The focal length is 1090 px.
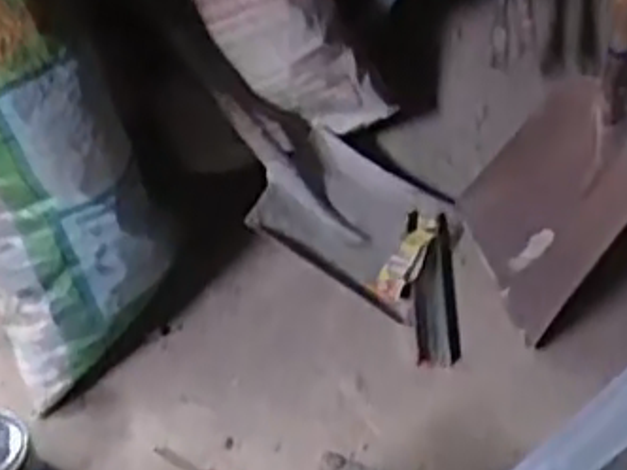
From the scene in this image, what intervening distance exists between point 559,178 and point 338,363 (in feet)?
1.319

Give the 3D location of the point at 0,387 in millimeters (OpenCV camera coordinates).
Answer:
(-420, 206, 1498)

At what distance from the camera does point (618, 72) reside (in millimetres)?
1294

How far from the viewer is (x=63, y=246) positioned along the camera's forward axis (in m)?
1.394

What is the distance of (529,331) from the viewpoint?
152.2 cm

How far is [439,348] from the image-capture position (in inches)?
60.18

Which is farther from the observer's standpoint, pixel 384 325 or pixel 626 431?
pixel 384 325

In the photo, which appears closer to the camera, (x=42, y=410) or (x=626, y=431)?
(x=626, y=431)

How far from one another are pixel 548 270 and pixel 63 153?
67.5 centimetres

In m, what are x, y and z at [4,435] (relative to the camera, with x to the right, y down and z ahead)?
(-0.368, 0.240, 1.330)

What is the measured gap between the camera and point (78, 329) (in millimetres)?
1448

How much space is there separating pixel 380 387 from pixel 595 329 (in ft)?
1.062

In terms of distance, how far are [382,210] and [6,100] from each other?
0.602 metres

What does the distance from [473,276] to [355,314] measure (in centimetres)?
18.3

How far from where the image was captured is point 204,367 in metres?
1.506

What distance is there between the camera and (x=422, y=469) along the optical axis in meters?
1.457

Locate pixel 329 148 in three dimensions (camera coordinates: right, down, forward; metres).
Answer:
(0.026, -0.133, 1.666)

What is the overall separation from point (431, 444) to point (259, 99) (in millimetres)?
567

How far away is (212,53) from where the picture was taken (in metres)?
1.545

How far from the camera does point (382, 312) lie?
1.573m

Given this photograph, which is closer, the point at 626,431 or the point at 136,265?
the point at 626,431
